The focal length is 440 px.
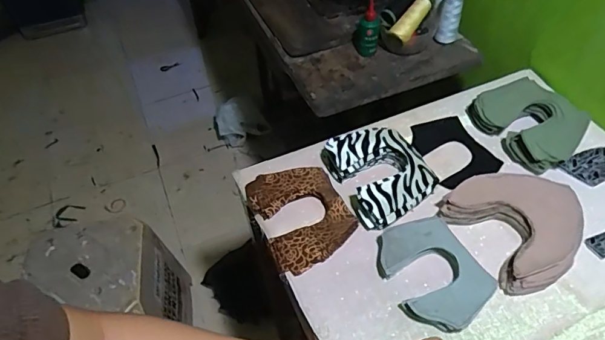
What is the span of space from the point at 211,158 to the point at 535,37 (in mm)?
1190

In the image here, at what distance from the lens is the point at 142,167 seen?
171.2 centimetres

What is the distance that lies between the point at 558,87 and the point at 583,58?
69 mm

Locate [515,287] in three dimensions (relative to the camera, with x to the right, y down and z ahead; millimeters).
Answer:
(278, 152, 574)

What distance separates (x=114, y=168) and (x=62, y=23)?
3.214 feet

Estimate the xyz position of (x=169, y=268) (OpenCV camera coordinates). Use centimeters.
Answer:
(-35.7, 26.3, 118.0)

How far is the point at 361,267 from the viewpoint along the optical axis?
2.108 ft

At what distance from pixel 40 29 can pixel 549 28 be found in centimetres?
230.9

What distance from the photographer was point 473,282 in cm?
57.4

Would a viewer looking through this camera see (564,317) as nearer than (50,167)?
Yes

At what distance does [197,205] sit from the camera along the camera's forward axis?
62.06 inches

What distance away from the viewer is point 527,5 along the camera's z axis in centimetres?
83.4

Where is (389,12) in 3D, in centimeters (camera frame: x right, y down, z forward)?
(17.6, -31.8, 88.9)

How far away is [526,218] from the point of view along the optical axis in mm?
622

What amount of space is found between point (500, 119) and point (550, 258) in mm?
263

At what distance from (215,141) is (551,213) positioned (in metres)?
1.334

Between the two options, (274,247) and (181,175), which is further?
(181,175)

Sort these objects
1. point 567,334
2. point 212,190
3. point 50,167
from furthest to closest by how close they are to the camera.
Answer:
point 50,167 > point 212,190 > point 567,334

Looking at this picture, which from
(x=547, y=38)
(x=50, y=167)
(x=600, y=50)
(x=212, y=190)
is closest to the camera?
(x=600, y=50)

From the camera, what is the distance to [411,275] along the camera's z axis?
0.613 metres

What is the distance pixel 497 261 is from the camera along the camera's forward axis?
0.629 meters

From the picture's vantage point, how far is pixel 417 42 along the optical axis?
899 mm

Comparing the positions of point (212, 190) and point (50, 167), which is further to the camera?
point (50, 167)
